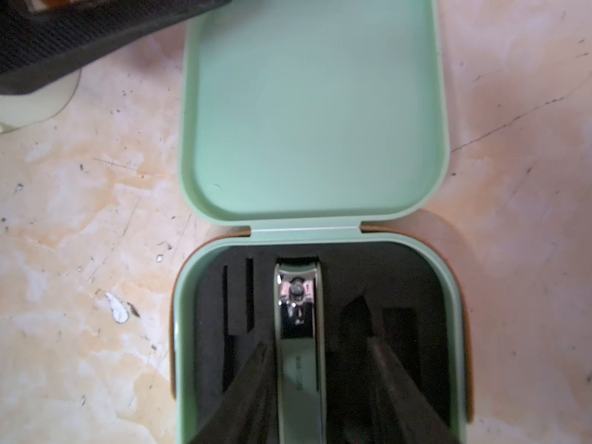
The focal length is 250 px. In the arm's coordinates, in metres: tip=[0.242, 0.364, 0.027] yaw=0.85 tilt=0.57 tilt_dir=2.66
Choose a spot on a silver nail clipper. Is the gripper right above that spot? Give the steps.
Silver nail clipper: pixel (297, 280)
Where the gripper would land: (317, 360)
Offset right in the image ≈ -0.008 m
Offset up in the image ≈ 0.029 m
Image right, in the arm's axes = (cos(yaw), sin(yaw)) = (cos(0.85), sin(0.85)) = (0.660, 0.751)
Image up, in the arm's axes = (-sin(yaw), cos(yaw)) = (-0.751, 0.660)
Move = offset right × image right + offset up × image up = -0.008 × (0.660, 0.751) + 0.029 × (-0.751, 0.660) = (-0.027, 0.013) m
Target = tip + move = (0.242, 0.364) + (-0.027, 0.013) = (0.215, 0.377) m
Distance to move = √((-0.027)² + 0.013²) = 0.030 m
Lined up (within 0.02 m)? 0.030 ≥ 0.02, so no
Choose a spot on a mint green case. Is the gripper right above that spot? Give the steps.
Mint green case: pixel (317, 143)
Where the gripper would land: (317, 360)
Offset right in the image ≈ -0.002 m
Offset up in the image ≈ 0.084 m
Image right, in the arm's axes = (cos(yaw), sin(yaw)) = (cos(0.85), sin(0.85)) = (0.660, 0.751)
Image up, in the arm's axes = (-sin(yaw), cos(yaw)) = (-0.751, 0.660)
Move = offset right × image right + offset up × image up = -0.002 × (0.660, 0.751) + 0.084 × (-0.751, 0.660) = (-0.064, 0.054) m
Target = tip + move = (0.242, 0.364) + (-0.064, 0.054) = (0.178, 0.418) m
Distance to move = √((-0.064)² + 0.054²) = 0.084 m
Lined up (within 0.02 m)? 0.084 ≥ 0.02, so no
